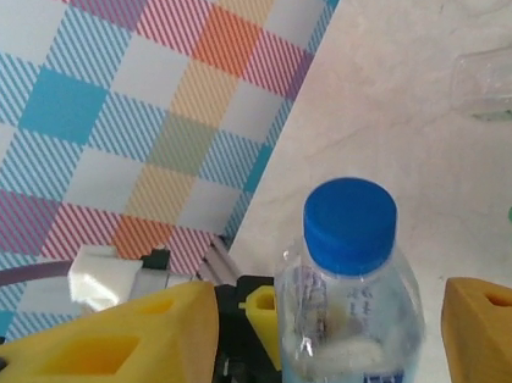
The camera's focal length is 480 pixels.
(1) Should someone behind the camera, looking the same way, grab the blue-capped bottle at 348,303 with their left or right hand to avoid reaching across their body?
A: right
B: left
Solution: A
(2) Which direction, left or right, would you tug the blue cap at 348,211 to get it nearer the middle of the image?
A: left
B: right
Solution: A
